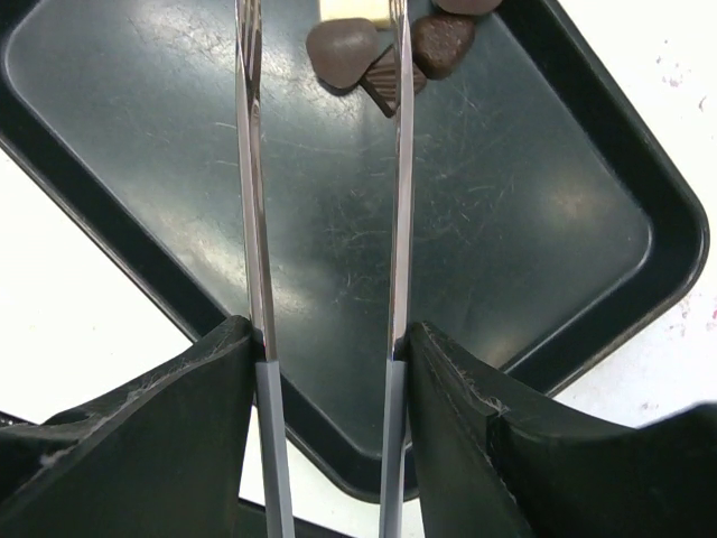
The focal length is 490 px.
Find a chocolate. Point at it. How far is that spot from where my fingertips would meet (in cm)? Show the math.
Where the fingertips would meet: at (328, 328), depth ≈ 14.9 cm
Chocolate: at (343, 42), depth ≈ 22.8 cm
Forward = object depth - fingertip depth = 22.8 - 14.9 = 7.9 cm
Right of the fingertips ≈ 0.6 cm
Down from the fingertips ≈ -12.5 cm
Straight-line distance = sqrt(forward^2 + right^2 + down^2) = sqrt(7.9^2 + 0.6^2 + (-12.5)^2) = 14.8 cm
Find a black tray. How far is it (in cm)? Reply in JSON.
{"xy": [560, 223], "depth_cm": 26.5}
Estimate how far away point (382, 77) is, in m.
0.235
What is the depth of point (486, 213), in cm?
26.4
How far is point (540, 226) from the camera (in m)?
0.265
